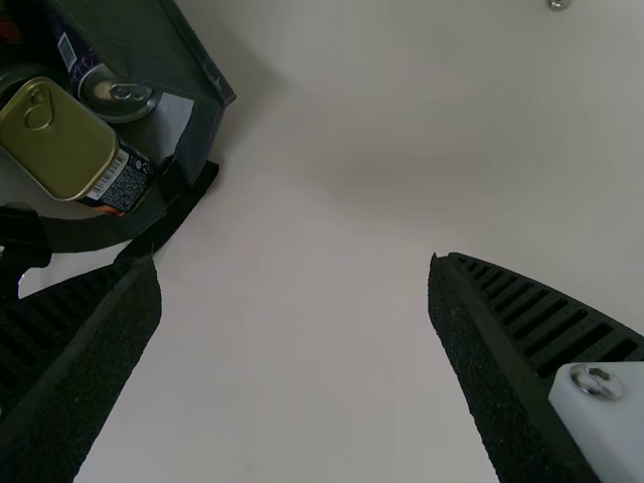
Q1. Which lies at a shorter distance from the camera: the spot at pixel 468,364 or the tin at 59,139? Format: JSON
A1. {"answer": "spot at pixel 468,364"}

Q2. Estimate the camera's range to the spot at pixel 325,23. Measure in meters. A rough figure will do. Format: JSON
A2. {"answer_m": 0.28}

Q3. I want to know how far the spot at pixel 579,157 is from the spot at pixel 468,364. Measure in meters. A rough figure will do. Format: JSON
A3. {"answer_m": 0.20}

Q4. Seen from the camera, which is farther off, the spot at pixel 23,387 or the spot at pixel 182,325? Format: JSON
A4. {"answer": "spot at pixel 182,325"}

Q5. How much distance separates the camera from the spot at pixel 579,157? Measure in meters. A rough figure will do. Format: JSON
A5. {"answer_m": 0.23}

Q6. Tell me how far into the scene the spot at pixel 270,194 sits, measured from the camera. Measure in meters. A rough figure will do. Format: JSON
A6. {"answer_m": 0.27}

